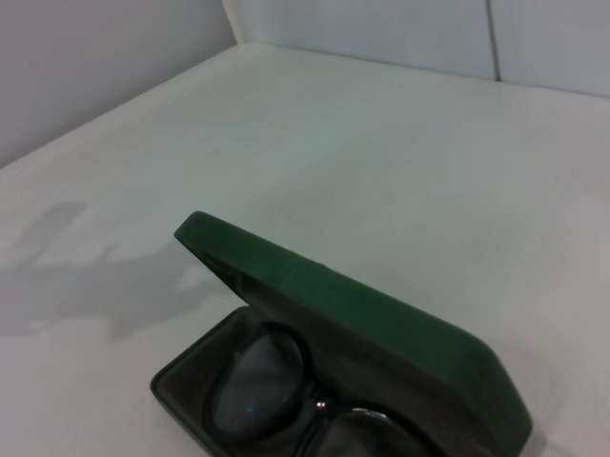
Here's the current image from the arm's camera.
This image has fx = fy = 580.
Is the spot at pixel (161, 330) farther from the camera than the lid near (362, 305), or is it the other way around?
spot at pixel (161, 330)
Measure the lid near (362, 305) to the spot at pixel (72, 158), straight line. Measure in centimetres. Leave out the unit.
50.6
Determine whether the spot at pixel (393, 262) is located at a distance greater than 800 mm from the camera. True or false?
false
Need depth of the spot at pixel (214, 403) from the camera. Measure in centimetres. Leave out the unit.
27.7
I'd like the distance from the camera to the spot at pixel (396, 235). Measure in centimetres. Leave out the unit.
35.4
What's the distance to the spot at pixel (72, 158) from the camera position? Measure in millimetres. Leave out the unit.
611
